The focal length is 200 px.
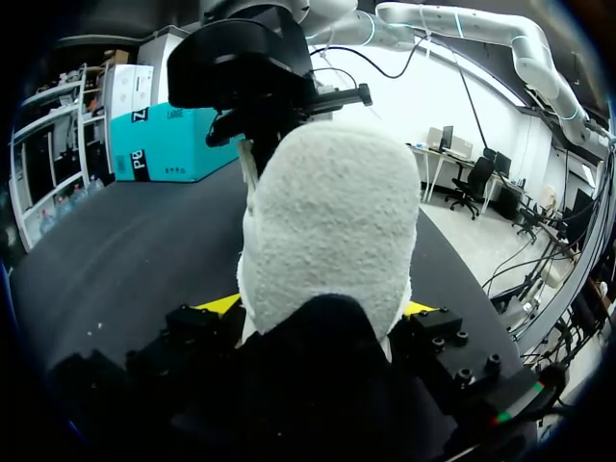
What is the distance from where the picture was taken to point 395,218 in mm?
61

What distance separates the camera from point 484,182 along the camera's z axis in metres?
2.18

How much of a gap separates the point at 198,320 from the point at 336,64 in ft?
10.88

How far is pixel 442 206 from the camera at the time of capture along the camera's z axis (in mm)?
2610

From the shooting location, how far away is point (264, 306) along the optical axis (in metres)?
0.07

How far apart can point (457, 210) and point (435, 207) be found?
19.93 inches

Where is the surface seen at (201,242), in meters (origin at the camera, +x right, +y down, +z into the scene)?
(-0.114, 0.018, 0.180)

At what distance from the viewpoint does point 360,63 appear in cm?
227.5

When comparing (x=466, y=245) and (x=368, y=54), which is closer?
(x=466, y=245)

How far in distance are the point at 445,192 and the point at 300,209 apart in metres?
4.04

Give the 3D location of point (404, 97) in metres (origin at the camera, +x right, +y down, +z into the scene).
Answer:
(1.408, -1.990, 2.510)

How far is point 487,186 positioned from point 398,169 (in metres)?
4.04

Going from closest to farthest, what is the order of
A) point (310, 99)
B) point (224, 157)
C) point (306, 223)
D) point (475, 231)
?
point (306, 223)
point (310, 99)
point (224, 157)
point (475, 231)

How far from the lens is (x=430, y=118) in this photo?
264.8cm

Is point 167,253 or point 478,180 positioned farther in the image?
point 478,180

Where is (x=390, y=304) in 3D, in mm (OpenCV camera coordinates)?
(28, 30, 67)

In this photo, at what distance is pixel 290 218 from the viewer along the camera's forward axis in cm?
6.2

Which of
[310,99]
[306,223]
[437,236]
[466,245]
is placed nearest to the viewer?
[306,223]

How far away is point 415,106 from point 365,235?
11.553 ft

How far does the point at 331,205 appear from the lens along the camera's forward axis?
0.197ft

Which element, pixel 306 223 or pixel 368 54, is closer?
pixel 306 223

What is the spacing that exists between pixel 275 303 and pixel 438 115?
3.77 m

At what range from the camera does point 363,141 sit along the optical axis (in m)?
0.06
